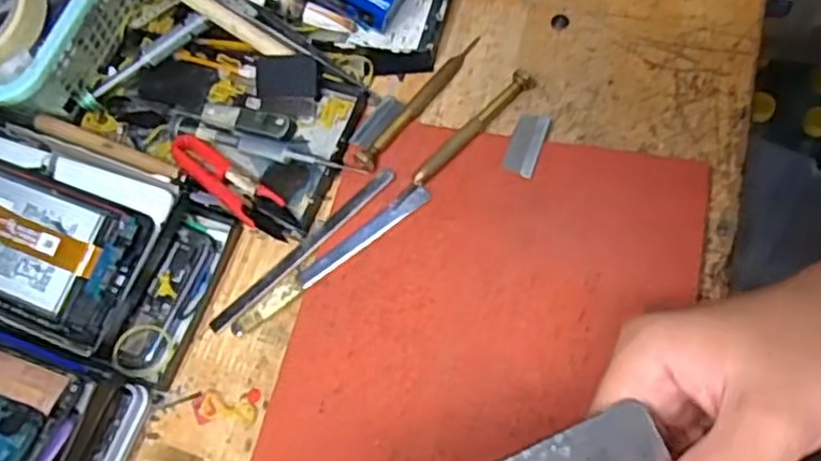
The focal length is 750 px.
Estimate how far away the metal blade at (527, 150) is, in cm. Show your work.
Edges: (543, 115), (519, 176)
True span parallel to the image plane ~ 3.8 cm
Span in the image = sqrt((543 - 519)**2 + (176 - 115)**2) = 66 px
Depth = focal length * true span / span in the image = 750 * 3.8 / 66 = 43.2 cm
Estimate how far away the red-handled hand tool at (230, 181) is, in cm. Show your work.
Edges: (171, 143), (301, 239)
True span parallel to the image plane ~ 9.3 cm
Span in the image = sqrt((301 - 171)**2 + (239 - 143)**2) = 162 px
Depth = focal length * true span / span in the image = 750 * 9.3 / 162 = 43.1 cm
